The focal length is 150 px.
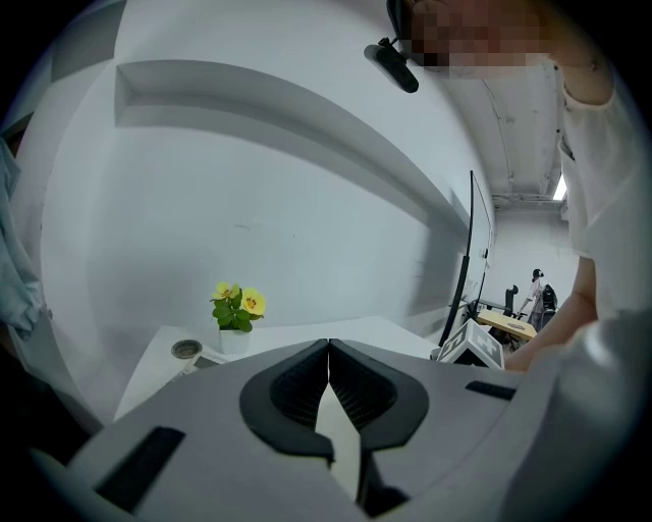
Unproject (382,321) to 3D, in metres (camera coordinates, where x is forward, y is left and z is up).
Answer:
(0.639, -0.250, -0.274)

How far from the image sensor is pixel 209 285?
0.404 metres

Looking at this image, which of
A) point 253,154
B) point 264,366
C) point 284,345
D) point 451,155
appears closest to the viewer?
point 264,366

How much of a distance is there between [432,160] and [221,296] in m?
1.057

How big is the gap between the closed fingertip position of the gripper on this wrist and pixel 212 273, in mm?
463

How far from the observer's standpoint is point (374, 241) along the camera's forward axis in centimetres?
71.0

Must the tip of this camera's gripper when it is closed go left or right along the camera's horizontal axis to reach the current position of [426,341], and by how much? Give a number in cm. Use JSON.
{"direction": "right", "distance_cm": 37.4}

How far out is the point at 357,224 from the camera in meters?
0.643

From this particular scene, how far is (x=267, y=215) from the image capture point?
464mm

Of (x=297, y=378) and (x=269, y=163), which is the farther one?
(x=269, y=163)

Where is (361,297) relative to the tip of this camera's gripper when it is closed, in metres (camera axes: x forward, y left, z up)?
(0.617, -0.160, -0.125)

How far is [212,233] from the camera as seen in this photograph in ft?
1.280

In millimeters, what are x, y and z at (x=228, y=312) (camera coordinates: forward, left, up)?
(244, 178, -94)

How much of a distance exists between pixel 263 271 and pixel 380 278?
57.3 centimetres

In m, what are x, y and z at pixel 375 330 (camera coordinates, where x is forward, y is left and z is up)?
(0.541, -0.186, -0.268)

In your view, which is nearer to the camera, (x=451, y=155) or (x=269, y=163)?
(x=269, y=163)

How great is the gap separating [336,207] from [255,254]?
34.7cm

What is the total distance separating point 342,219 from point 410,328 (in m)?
1.037

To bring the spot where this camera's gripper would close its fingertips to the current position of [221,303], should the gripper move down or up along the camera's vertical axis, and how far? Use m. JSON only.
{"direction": "down", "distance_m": 0.026}

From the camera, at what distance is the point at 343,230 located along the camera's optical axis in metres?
0.615

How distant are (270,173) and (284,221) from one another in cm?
16.6

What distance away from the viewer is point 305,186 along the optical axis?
507 mm

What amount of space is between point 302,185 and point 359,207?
0.264 meters

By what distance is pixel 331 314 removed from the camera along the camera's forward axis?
652 mm

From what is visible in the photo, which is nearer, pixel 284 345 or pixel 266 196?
pixel 284 345

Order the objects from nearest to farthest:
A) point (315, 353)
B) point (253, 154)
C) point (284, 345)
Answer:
1. point (315, 353)
2. point (284, 345)
3. point (253, 154)

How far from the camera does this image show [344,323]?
0.568 meters
